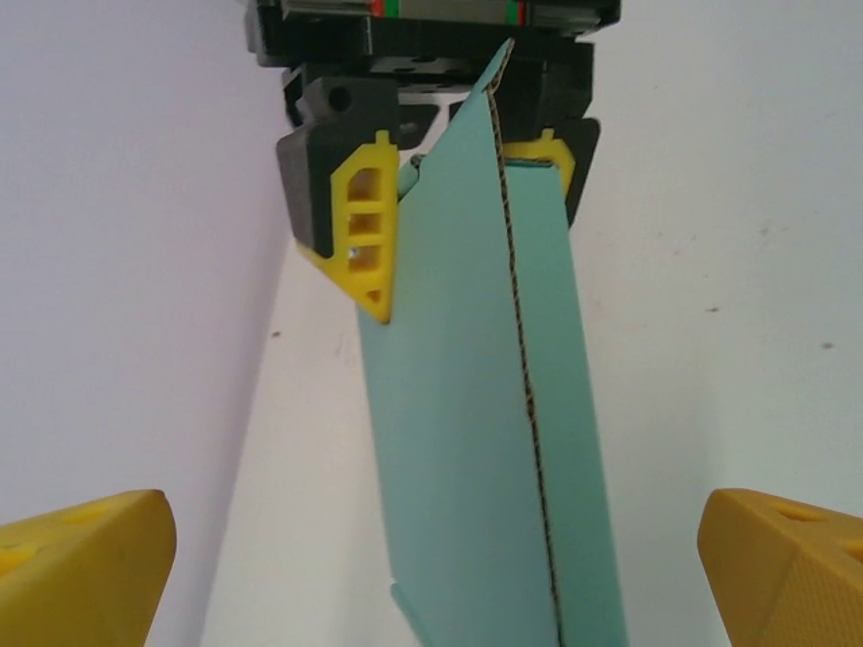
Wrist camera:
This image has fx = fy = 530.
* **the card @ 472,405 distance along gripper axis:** 2.7 cm
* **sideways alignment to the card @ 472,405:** right: 0.8 cm
